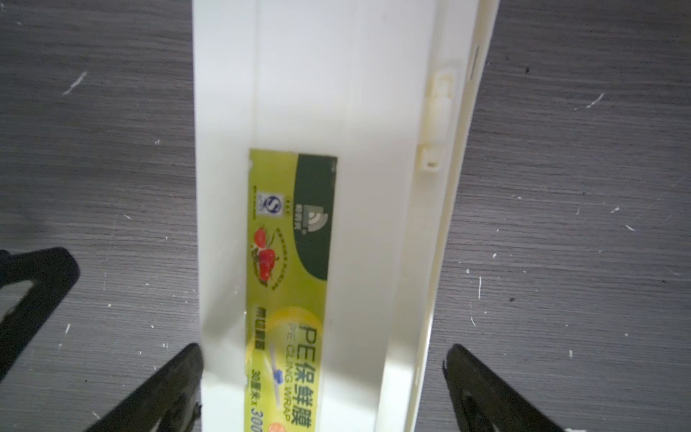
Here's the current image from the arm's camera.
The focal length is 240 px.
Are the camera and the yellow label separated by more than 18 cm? Nope.
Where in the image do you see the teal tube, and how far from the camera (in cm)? I can't tell, because I don't see any teal tube.
